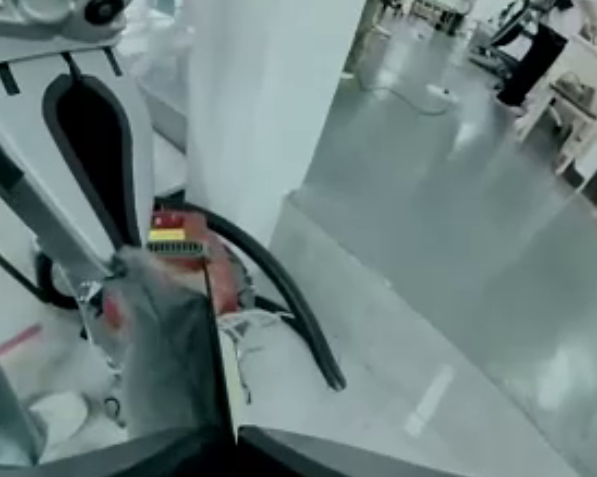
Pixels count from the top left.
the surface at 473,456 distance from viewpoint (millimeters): 759
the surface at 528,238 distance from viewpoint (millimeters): 1134
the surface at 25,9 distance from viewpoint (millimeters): 84
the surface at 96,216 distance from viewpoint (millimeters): 121
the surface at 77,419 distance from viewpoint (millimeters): 600
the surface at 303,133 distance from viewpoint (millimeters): 779
